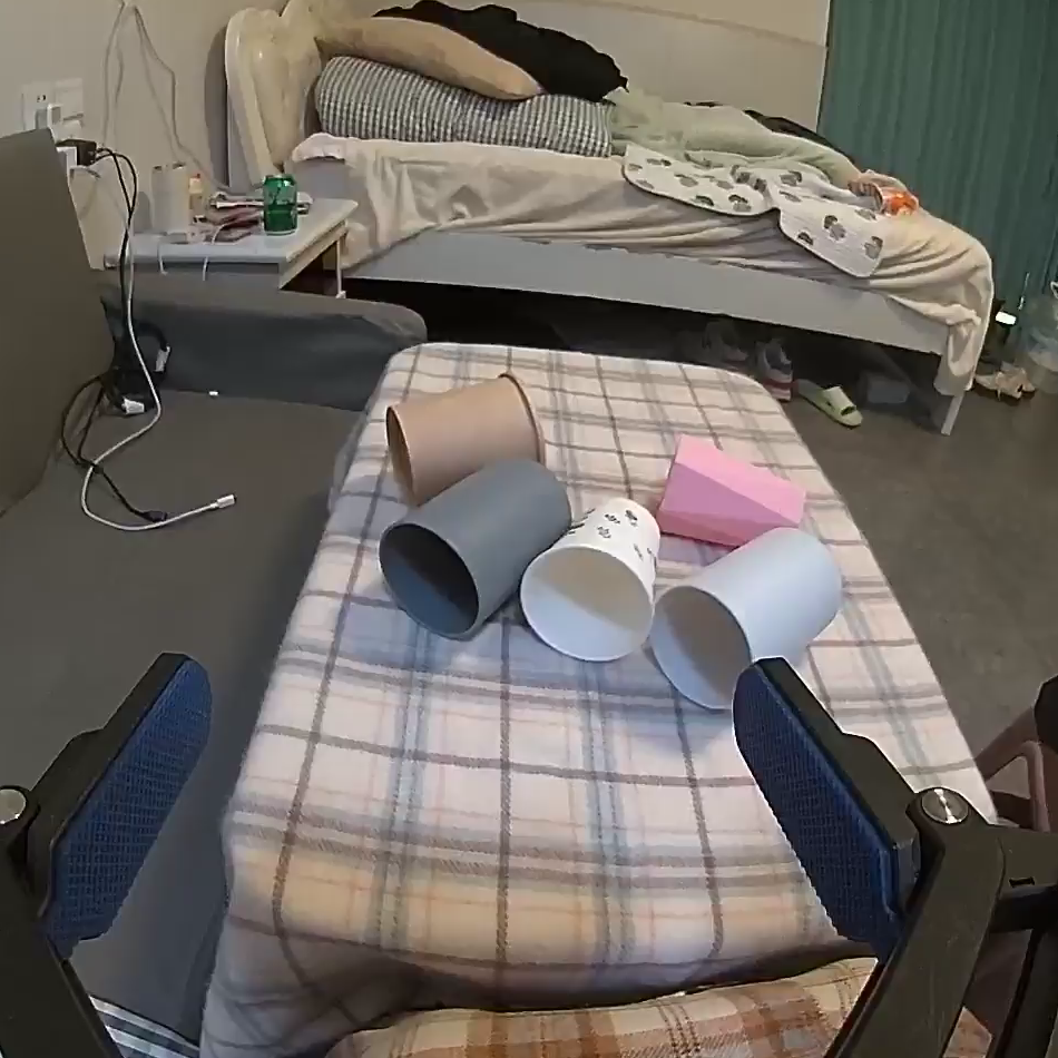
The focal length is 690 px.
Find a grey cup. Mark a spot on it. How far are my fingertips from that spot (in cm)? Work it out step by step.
Where the fingertips would meet: at (469, 648), depth ≈ 13.1 cm
Grey cup: at (473, 547), depth ≈ 34.7 cm
Forward = object depth - fingertip depth = 34.7 - 13.1 = 21.6 cm
Right of the fingertips ≈ 0.2 cm
Down from the fingertips ≈ 0.4 cm
Total distance = √(forward² + right² + down²) = √(21.6² + 0.2² + 0.4²) = 21.6 cm
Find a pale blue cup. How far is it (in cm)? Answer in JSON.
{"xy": [746, 614], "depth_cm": 30.5}
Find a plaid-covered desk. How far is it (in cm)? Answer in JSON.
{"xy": [496, 781], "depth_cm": 29.8}
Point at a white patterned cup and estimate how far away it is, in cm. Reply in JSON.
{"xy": [593, 580], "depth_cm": 34.9}
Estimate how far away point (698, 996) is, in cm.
21.0
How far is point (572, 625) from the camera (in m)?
0.364
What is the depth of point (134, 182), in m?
1.186
